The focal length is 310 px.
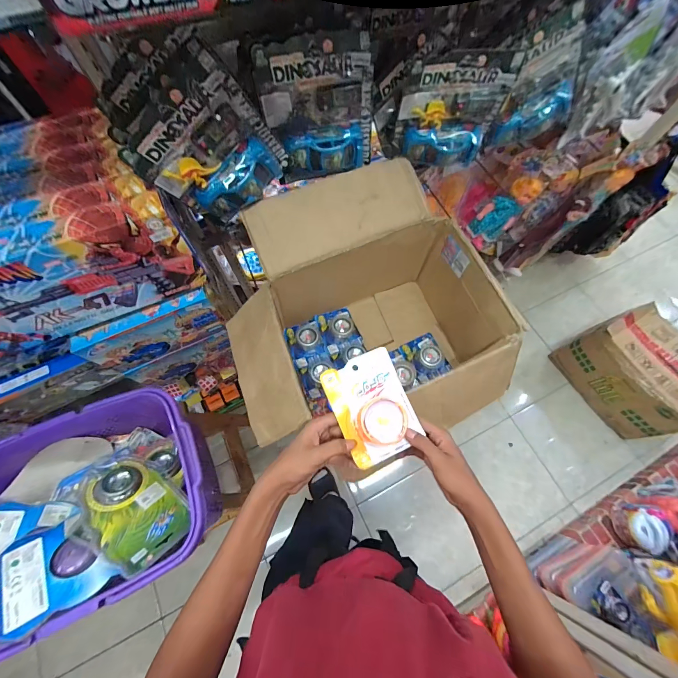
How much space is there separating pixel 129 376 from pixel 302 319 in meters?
0.447

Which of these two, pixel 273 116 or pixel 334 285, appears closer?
pixel 273 116

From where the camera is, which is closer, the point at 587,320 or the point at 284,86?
the point at 284,86

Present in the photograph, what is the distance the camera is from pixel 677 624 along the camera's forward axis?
2.332 feet

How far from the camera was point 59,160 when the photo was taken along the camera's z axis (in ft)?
1.638

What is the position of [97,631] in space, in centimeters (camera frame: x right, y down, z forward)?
(-94.7, 114.5, 121.1)

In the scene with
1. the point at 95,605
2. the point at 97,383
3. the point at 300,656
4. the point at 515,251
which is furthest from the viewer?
the point at 515,251

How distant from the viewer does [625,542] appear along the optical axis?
46.69 inches

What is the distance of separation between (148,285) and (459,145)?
2.211 feet

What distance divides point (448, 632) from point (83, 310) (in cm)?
70.3

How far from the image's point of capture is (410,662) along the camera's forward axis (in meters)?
0.224

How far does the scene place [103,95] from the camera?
0.481 metres

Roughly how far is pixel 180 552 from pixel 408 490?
1.123 meters

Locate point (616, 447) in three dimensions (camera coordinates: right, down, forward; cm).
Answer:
(124.8, 48.6, 138.8)

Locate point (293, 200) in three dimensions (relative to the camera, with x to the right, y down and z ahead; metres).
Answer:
(-0.089, -0.269, 0.598)

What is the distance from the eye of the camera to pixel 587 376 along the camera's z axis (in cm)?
139.0

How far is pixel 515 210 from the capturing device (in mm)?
1124

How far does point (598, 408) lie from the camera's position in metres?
1.397

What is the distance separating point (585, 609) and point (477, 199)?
1.370 m

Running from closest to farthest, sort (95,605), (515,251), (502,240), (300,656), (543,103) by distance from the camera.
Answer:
1. (300,656)
2. (95,605)
3. (543,103)
4. (515,251)
5. (502,240)

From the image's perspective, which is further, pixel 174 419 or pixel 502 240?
pixel 502 240

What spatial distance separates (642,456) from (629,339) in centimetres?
55.0

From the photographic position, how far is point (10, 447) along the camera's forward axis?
0.535m
